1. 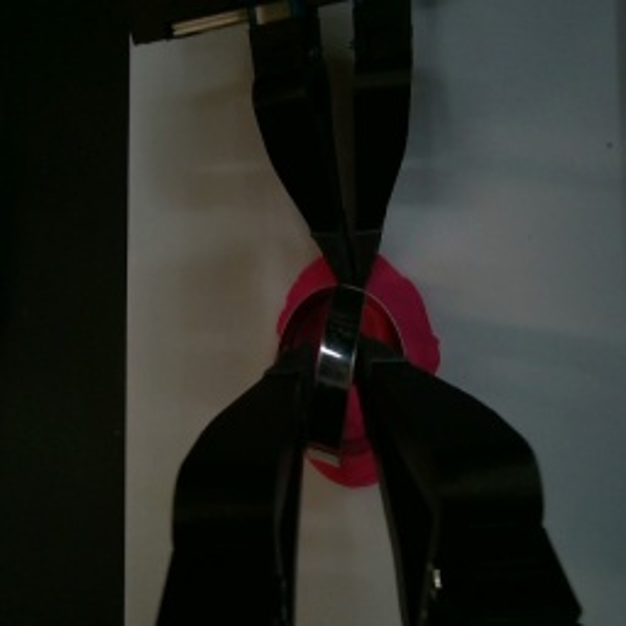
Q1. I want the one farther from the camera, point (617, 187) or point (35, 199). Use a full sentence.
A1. Between point (617, 187) and point (35, 199), the object deeper in the scene is point (35, 199).

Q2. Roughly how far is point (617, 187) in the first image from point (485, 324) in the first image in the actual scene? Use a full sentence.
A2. Measured in 3D, the distance from point (617, 187) in the first image to point (485, 324) in the first image is 7.7 cm.

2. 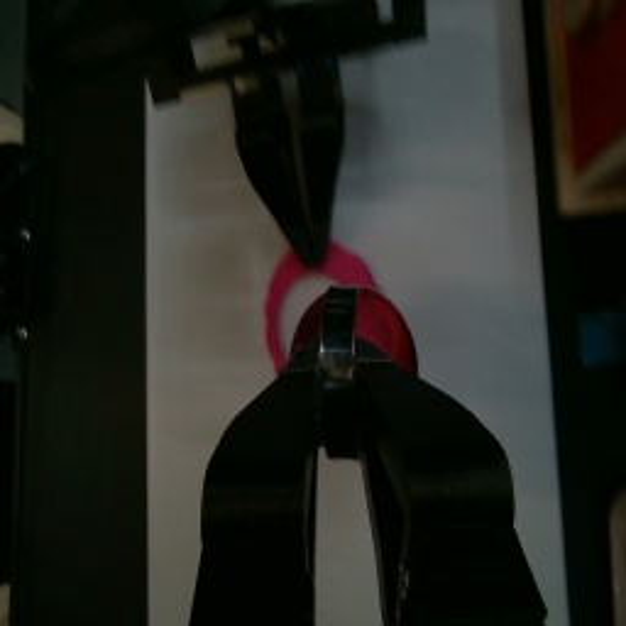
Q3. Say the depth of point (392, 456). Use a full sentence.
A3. From where the picture was taken, point (392, 456) is about 8.4 cm away.

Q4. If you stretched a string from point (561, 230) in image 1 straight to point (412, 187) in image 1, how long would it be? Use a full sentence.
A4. Between point (561, 230) in image 1 and point (412, 187) in image 1, the distance is 7.2 cm.

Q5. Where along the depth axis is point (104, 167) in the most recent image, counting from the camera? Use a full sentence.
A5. The z-distance from the camera to point (104, 167) in the most recent image is 26.9 cm.

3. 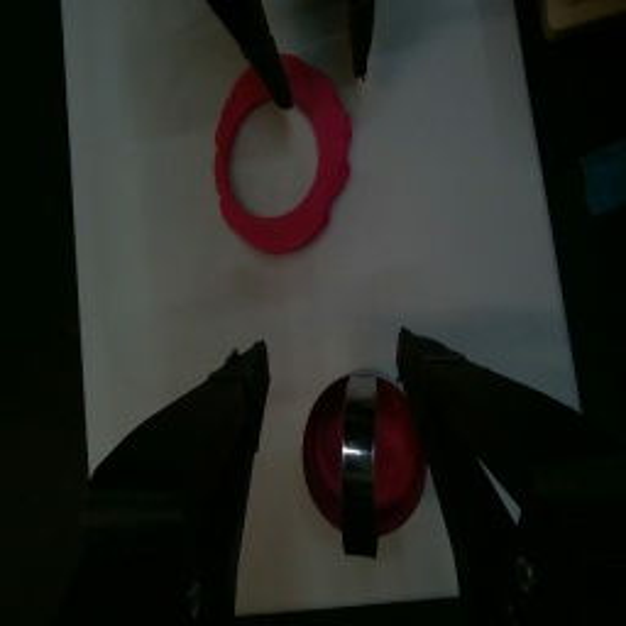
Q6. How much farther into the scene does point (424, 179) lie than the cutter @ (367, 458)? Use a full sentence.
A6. Measured from the camera, point (424, 179) sits behind the cutter @ (367, 458) by 4.7 cm.

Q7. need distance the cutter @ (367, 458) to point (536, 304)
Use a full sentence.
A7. The vector from the cutter @ (367, 458) to point (536, 304) has a length of 10.8 cm.

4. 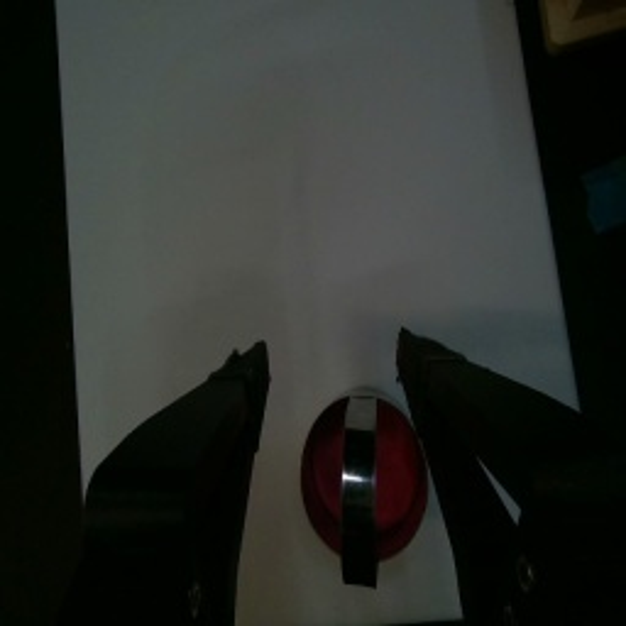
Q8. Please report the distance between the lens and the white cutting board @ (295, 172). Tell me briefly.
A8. The white cutting board @ (295, 172) sits 20.7 cm from the camera.

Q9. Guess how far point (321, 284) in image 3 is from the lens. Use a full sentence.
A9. The camera is separated from point (321, 284) in image 3 by 20.6 cm.

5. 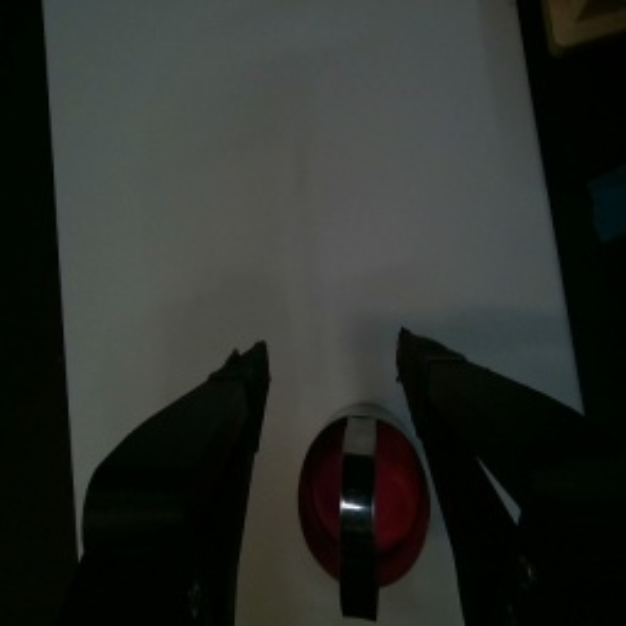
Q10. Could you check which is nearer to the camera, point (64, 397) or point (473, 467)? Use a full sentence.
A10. In this photo, of point (64, 397) and point (473, 467), the one closer to the camera is point (473, 467).

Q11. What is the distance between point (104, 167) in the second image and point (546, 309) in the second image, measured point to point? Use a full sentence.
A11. The Euclidean distance from point (104, 167) in the second image to point (546, 309) in the second image measures 30.5 cm.

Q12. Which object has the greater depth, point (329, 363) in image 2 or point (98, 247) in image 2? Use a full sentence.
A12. Looking at point (329, 363) in image 2 and point (98, 247) in image 2, the one further back is point (98, 247) in image 2.

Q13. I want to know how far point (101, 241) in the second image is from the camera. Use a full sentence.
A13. Point (101, 241) in the second image has a depth from the camera of 26.8 cm.

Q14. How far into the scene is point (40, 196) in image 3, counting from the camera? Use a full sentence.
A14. The z-distance from the camera to point (40, 196) in image 3 is 23.1 cm.

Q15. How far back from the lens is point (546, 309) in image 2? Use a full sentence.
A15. The estimated depth of point (546, 309) in image 2 from the camera is 23.6 cm.

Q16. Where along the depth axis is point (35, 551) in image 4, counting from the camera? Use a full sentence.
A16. Measured from the camera, point (35, 551) in image 4 is 21.7 cm away.

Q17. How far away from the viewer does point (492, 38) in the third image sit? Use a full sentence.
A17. Relative to the camera, point (492, 38) in the third image sits at a depth of 19.7 cm.

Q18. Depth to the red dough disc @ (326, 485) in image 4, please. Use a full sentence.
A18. The camera is separated from the red dough disc @ (326, 485) in image 4 by 19.6 cm.

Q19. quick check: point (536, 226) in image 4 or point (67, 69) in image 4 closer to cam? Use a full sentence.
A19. Between point (536, 226) in image 4 and point (67, 69) in image 4, the lens is nearest to point (536, 226) in image 4.

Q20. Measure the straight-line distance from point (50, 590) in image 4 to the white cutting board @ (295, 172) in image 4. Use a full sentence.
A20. Point (50, 590) in image 4 and the white cutting board @ (295, 172) in image 4 are 22.4 cm apart.

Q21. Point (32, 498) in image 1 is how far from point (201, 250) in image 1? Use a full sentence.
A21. The 3D distance between point (201, 250) in image 1 and point (32, 498) in image 1 comes to 13.6 cm.

